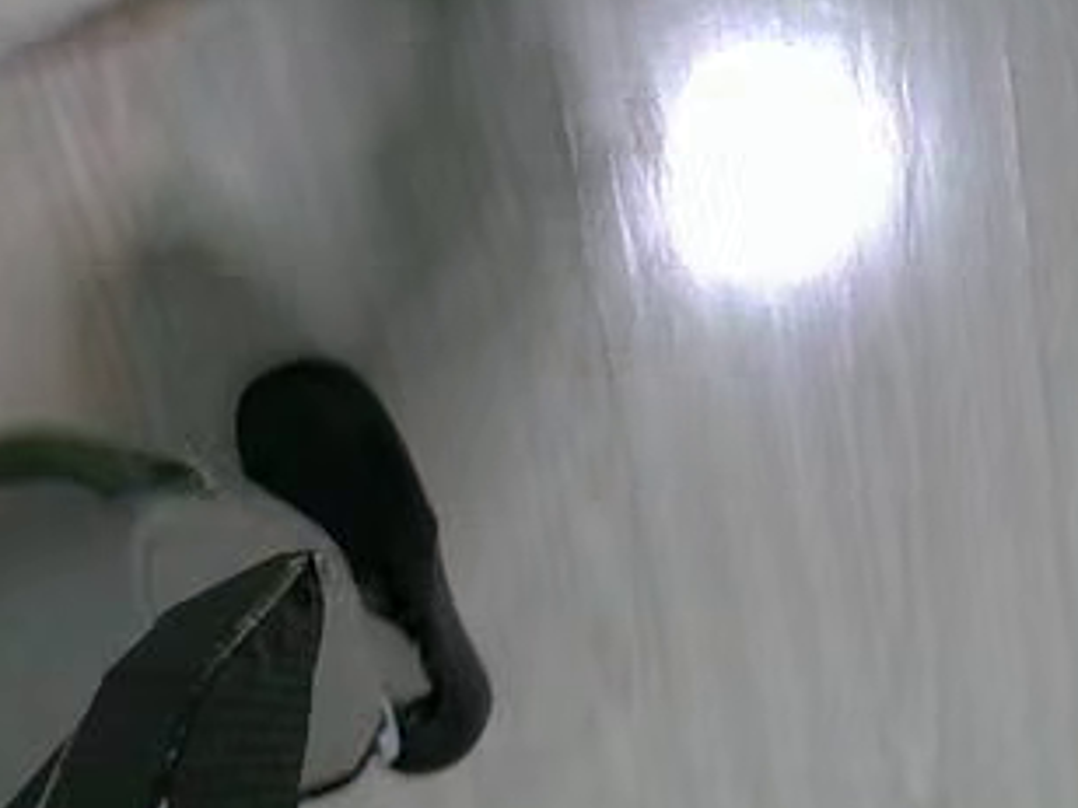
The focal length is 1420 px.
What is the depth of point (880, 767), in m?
0.646
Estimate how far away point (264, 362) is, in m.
0.593
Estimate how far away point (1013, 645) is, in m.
0.638
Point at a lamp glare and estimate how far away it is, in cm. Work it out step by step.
Pixel: (775, 155)
Endpoints: (760, 294), (799, 31)
Size in the image = √((799 - 760)² + (294 - 31)²) = 266 px
True size ≈ 10.9 cm
Depth = focal length · true size / size in the image = 1420 · 10.9 / 266 = 58.2 cm
